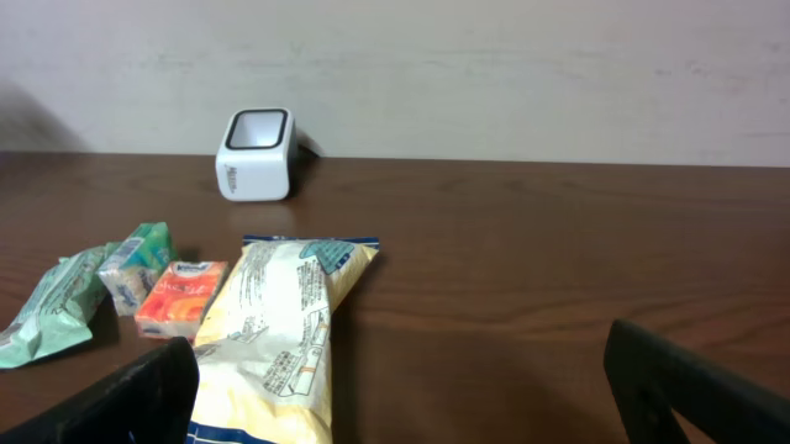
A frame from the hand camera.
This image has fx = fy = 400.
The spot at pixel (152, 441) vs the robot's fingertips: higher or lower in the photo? Lower.
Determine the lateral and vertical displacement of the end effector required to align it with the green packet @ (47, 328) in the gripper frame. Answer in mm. Left: 253 millimeters and down: 122 millimeters.
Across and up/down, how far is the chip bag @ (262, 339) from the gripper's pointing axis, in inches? Left: 3.4 inches and down: 4.4 inches.
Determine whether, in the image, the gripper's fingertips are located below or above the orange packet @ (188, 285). Below.
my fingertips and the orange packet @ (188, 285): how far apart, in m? Approximately 0.289 meters.
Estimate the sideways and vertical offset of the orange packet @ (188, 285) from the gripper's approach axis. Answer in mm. Left: 169 millimeters and down: 115 millimeters.
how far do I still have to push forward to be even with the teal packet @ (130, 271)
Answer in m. Approximately 0.201 meters.
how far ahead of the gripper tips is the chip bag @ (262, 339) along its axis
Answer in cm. Approximately 13.5 centimeters.
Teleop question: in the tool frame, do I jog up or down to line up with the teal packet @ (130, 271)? Down.
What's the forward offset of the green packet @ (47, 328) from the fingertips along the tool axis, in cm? Approximately 15.8 centimeters.
